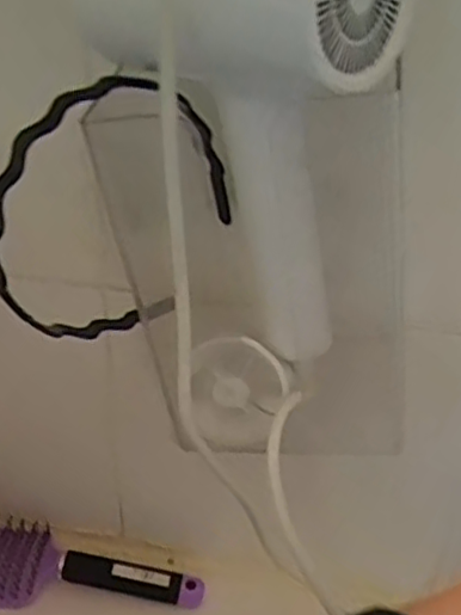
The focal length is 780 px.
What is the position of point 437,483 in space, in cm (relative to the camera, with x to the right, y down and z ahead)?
(15.1, 12.9, 56.8)

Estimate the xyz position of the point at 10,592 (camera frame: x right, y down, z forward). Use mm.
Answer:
(-174, 226, 597)

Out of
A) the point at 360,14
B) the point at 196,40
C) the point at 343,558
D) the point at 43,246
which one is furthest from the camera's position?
the point at 343,558

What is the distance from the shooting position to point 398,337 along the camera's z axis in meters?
0.486

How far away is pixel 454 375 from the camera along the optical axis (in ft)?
1.648

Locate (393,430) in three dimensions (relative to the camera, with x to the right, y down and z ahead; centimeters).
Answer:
(11.6, 8.8, 55.3)

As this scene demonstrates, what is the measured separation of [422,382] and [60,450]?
11.38 inches

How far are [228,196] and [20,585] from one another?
1.225 feet

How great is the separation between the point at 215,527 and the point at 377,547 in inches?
5.08

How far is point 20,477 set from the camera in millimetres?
633

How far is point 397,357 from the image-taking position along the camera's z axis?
50.2 centimetres

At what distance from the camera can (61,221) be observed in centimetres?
46.8

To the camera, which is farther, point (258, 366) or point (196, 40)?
point (258, 366)

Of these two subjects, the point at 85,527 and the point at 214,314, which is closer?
the point at 214,314

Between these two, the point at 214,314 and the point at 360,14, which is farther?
the point at 214,314

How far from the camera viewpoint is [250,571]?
2.054 feet

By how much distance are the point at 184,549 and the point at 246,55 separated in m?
0.448

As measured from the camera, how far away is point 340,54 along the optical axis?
11.34 inches

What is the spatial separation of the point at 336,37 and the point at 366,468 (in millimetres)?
372

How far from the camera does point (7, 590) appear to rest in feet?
1.959

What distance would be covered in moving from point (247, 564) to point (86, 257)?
298 mm

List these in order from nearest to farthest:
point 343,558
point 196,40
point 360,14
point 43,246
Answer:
point 360,14
point 196,40
point 43,246
point 343,558

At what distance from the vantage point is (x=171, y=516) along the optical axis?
2.042 feet
